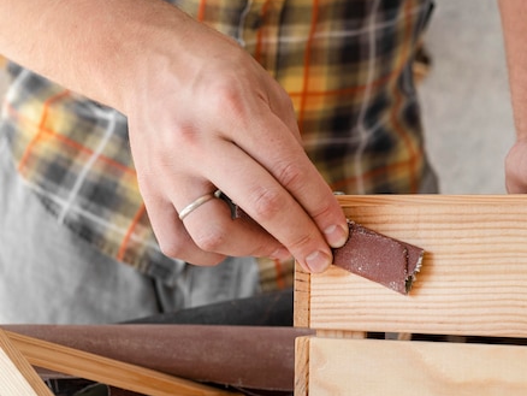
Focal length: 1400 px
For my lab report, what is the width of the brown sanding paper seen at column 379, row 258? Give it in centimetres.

2.6 centimetres

